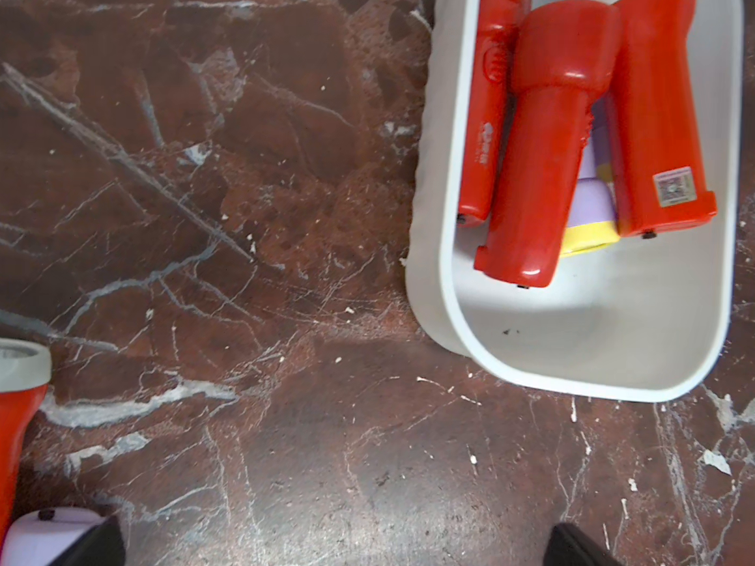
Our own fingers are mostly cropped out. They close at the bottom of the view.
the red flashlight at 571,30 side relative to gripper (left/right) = right
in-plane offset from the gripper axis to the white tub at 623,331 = right 18 cm / down 5 cm
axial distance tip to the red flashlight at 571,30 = 17 cm
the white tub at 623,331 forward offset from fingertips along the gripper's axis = 16 cm
